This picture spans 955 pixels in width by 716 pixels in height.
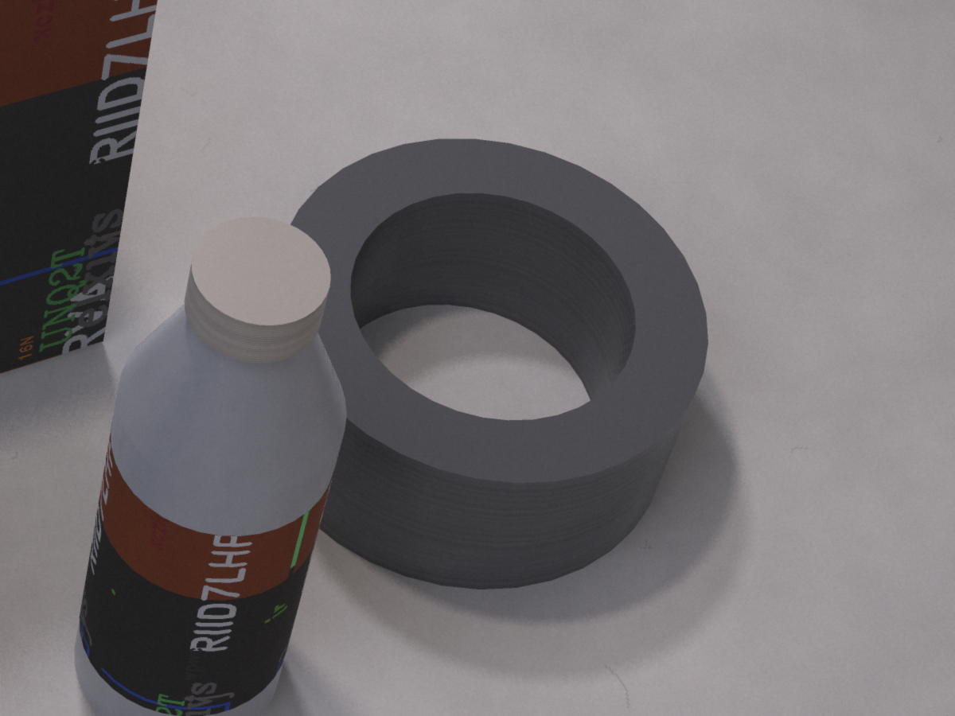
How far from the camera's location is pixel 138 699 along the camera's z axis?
756 mm

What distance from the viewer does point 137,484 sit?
0.70m

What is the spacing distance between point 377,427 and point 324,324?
0.112ft

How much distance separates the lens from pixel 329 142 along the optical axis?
2.964 ft

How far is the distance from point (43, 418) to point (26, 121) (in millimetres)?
103

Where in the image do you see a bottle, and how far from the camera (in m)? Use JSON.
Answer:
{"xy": [214, 484], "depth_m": 0.685}

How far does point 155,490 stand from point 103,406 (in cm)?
14.0

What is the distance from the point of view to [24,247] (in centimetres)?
79.0

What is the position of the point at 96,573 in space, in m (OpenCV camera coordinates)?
(-0.090, 0.051, 0.739)

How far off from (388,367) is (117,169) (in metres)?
0.11

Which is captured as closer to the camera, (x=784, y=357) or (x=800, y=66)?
(x=784, y=357)

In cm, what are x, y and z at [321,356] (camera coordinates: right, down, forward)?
(-3.4, 0.0, 68.9)

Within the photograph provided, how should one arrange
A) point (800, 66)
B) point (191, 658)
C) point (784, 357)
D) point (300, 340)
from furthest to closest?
point (800, 66) > point (784, 357) > point (191, 658) > point (300, 340)

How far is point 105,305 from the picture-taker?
0.83 m

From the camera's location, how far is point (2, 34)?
722 mm

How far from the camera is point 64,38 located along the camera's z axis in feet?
2.41

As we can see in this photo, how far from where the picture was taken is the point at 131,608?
731 millimetres

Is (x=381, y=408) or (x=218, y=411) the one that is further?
(x=381, y=408)
